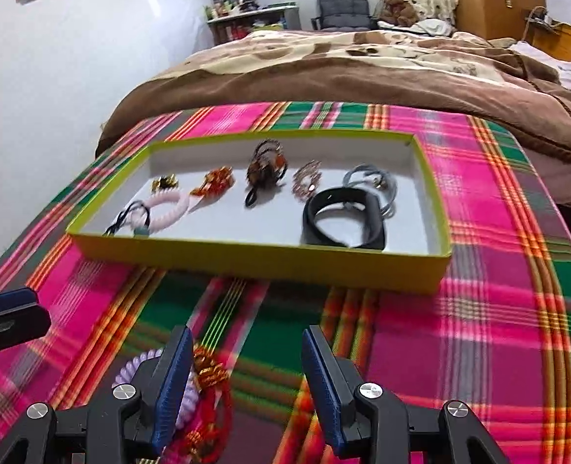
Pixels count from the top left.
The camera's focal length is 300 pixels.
Which is more close to camera, the spot at pixel column 347, row 57 or the spot at pixel column 86, row 113? spot at pixel column 347, row 57
Which is more close to camera, the spot at pixel column 242, row 3 or the spot at pixel column 140, row 423? spot at pixel column 140, row 423
Which is more close to camera, the spot at pixel column 83, row 190 or the spot at pixel column 118, row 238? spot at pixel column 118, row 238
Can you tell how far the spot at pixel column 185, row 168 is from the camera in m? Number only. 0.313
From the spot at pixel column 118, row 238, how far is the spot at pixel column 242, row 3 in m? Number only. 2.964
